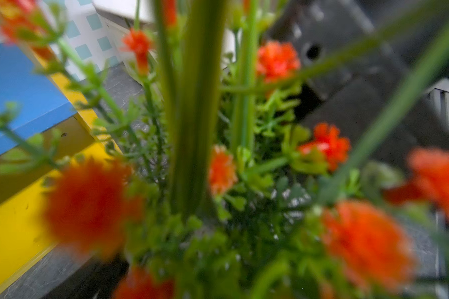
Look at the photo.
Horizontally, the blue board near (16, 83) is offset from the gripper to the left.
In this camera frame, the fingers aim at the blue board once they move up.
In the gripper's forward direction, the gap from the tips to the blue board measures 10.9 cm.
